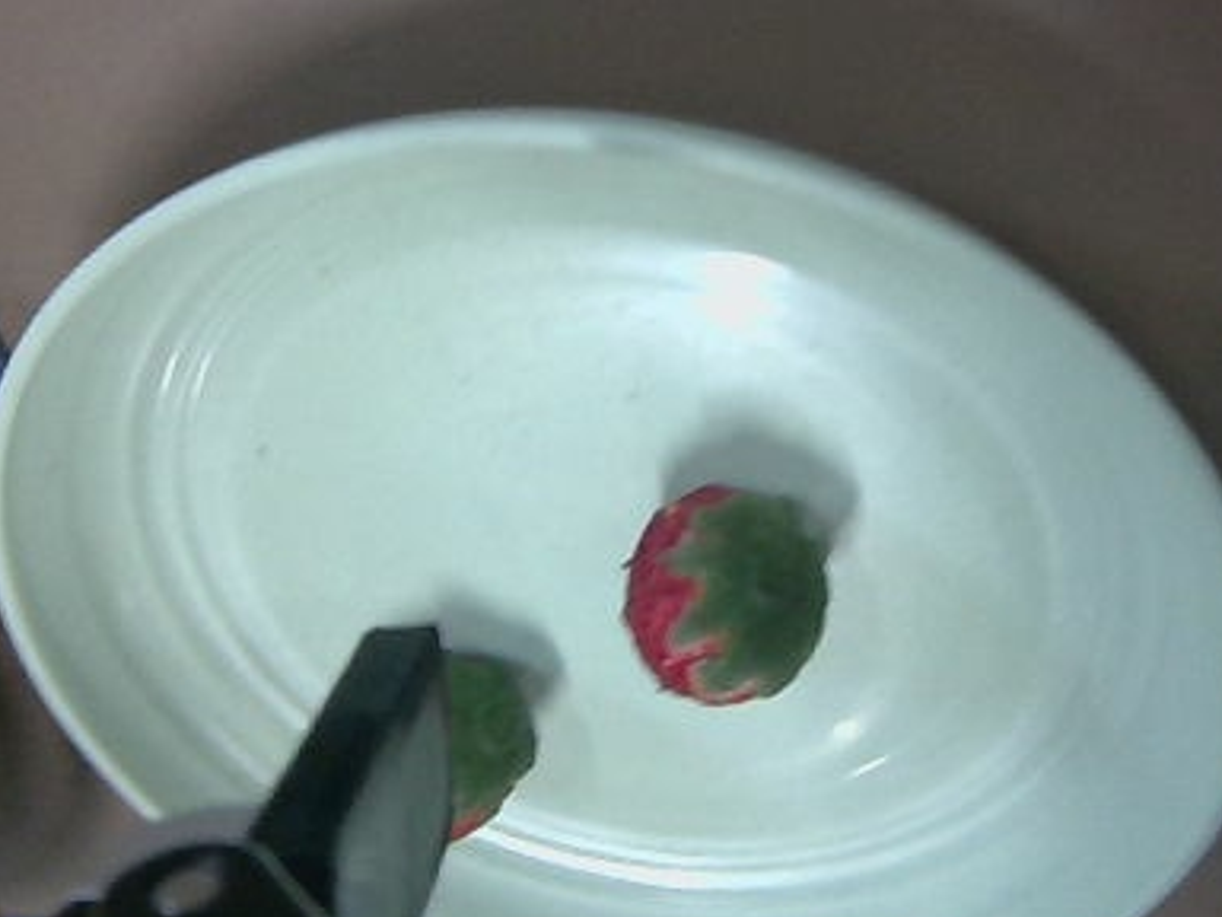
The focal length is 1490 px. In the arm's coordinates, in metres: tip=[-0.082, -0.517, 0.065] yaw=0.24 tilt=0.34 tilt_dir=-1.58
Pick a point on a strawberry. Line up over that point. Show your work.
Strawberry: at (727, 600)
Spot straight below the gripper: (906, 361)
Error right in the image ≈ -0.024 m
Error up in the image ≈ -0.031 m
Image right, in the arm's axes = (cos(yaw), sin(yaw)) = (cos(0.24), sin(0.24)) = (0.971, 0.238)
Image up, in the arm's axes = (-sin(yaw), cos(yaw)) = (-0.238, 0.971)
Move = error right * image right + error up * image up = -0.024 * (0.971, 0.238) + (-0.031) * (-0.238, 0.971) = (-0.016, -0.036) m
Goal = tip + move = (-0.082, -0.517) + (-0.016, -0.036) = (-0.098, -0.553) m
Length of the move = sqrt((-0.016)^2 + (-0.036)^2) = 0.039 m
Lined up to begin with (within 0.02 m)? 0.039 >= 0.02, so no
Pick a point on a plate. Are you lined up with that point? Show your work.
Plate: at (399, 374)
Spot straight below the gripper: (906, 361)
Error right in the image ≈ -0.076 m
Error up in the image ≈ -0.009 m
Image right, in the arm's axes = (cos(yaw), sin(yaw)) = (cos(0.24), sin(0.24)) = (0.971, 0.238)
Image up, in the arm's axes = (-sin(yaw), cos(yaw)) = (-0.238, 0.971)
Move = error right * image right + error up * image up = -0.076 * (0.971, 0.238) + (-0.009) * (-0.238, 0.971) = (-0.072, -0.027) m
Goal = tip + move = (-0.082, -0.517) + (-0.072, -0.027) = (-0.154, -0.544) m
Length of the move = sqrt((-0.072)^2 + (-0.027)^2) = 0.077 m
Lined up (within 0.02 m)? 0.077 >= 0.02, so no
